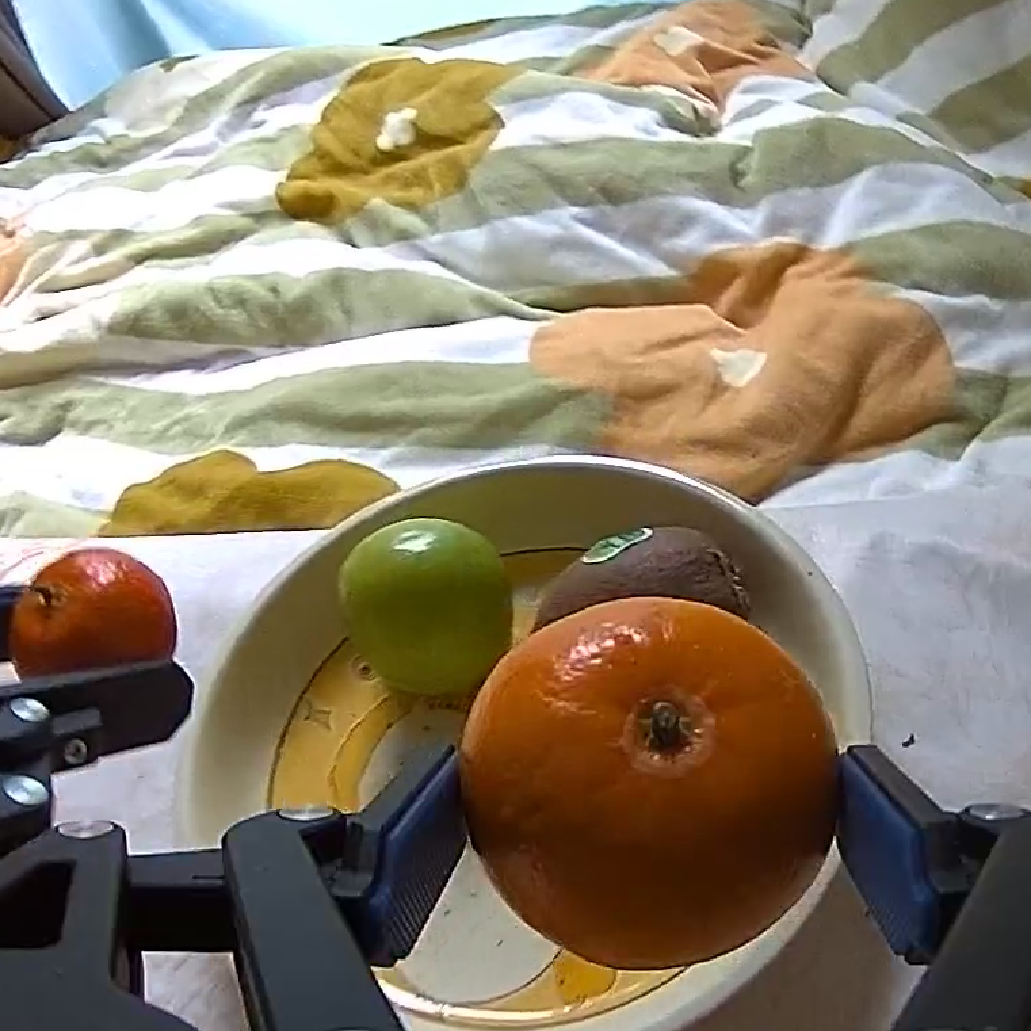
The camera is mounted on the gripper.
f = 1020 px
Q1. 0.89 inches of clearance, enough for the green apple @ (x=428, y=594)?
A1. nope

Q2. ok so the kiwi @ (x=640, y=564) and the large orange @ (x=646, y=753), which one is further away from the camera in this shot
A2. The farther one is the kiwi.

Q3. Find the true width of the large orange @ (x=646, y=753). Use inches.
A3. Looks like 1.9 inches.

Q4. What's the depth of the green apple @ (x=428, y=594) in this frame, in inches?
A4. 11.4 inches.

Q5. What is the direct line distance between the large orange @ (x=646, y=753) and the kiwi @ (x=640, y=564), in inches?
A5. About 6.4 inches, straight-line.

